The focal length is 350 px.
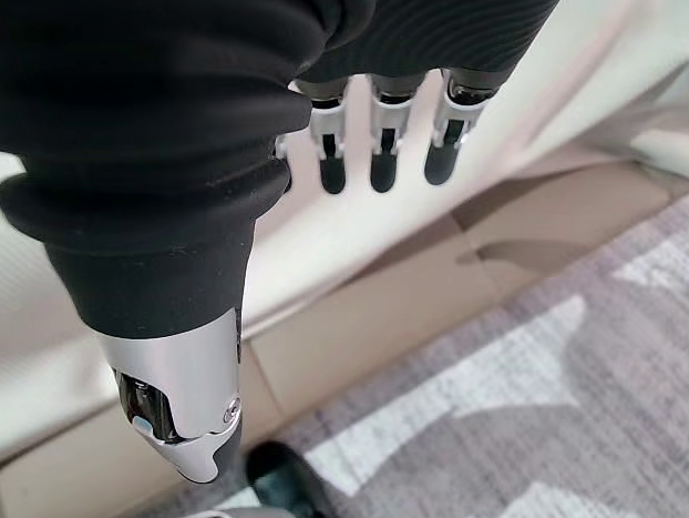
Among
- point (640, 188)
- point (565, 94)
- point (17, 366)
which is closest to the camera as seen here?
point (17, 366)

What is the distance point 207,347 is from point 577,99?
13.88 inches

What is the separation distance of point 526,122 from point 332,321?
0.228 metres

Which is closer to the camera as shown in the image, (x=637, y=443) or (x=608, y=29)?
(x=608, y=29)

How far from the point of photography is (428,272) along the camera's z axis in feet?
1.115

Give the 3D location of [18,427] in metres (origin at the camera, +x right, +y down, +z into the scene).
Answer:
(-0.234, 0.121, 0.235)

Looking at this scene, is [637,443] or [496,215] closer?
[496,215]

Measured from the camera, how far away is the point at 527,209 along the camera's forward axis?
14.74 inches

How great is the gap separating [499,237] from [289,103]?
0.341m

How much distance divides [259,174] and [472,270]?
32.3cm

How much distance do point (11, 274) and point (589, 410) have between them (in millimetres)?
682

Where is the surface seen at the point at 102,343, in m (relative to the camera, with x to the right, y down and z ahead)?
(-0.044, 0.015, 0.061)

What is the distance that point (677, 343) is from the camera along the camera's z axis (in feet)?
1.915

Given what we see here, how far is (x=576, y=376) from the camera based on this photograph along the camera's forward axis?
1.800ft

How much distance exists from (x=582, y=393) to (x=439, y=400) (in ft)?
0.723

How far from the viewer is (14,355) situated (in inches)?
8.24

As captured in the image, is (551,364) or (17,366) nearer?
(17,366)

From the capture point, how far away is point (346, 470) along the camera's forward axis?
1.532ft

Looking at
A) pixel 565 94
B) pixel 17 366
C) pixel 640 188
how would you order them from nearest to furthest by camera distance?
pixel 17 366, pixel 565 94, pixel 640 188

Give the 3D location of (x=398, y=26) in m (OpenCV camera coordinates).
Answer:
(0.013, -0.057, 0.090)

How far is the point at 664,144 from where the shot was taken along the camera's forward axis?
15.26 inches

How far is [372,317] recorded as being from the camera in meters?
0.321

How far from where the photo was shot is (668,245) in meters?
0.667
